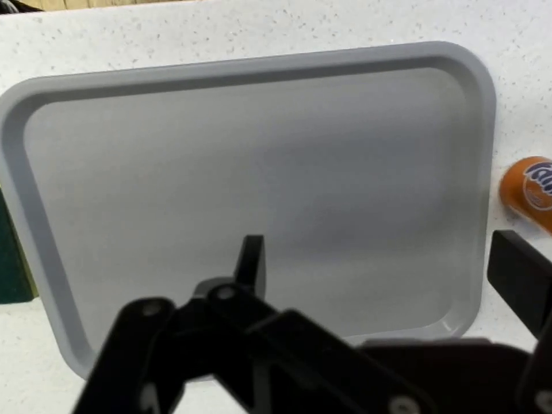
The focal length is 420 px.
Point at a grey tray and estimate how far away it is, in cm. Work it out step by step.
Position in the image: (249, 172)
Edge pixels: (16, 232), (490, 188)
Size in pixels = sqrt((490 - 16)**2 + (232 - 188)**2) = 476 px
Real size ~ 41.4 cm
Distance from the camera = focal length * real size / size in pixels = 420 * 41.4 / 476 = 36.5 cm
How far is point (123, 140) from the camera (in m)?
0.352
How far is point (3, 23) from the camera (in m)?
0.318
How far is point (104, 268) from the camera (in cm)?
39.1
